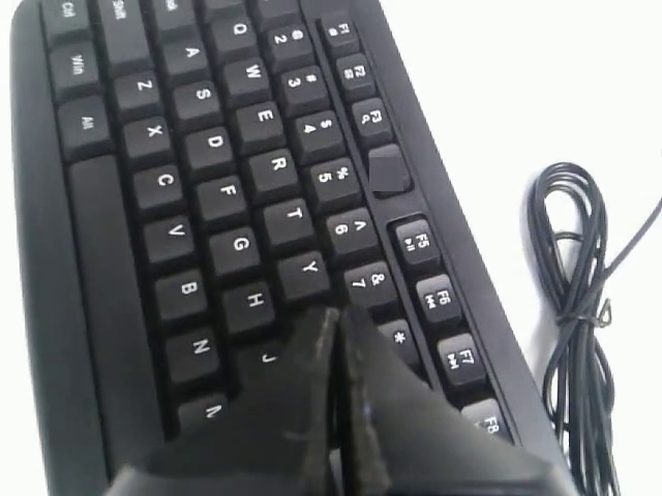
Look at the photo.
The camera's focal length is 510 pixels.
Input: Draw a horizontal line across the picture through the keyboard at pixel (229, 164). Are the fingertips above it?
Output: no
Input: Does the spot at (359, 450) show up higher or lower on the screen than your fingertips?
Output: lower
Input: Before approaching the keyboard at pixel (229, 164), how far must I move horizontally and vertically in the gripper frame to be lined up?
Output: left by 3.4 cm, up by 3.4 cm
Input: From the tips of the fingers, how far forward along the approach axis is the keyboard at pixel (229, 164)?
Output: 6.6 cm
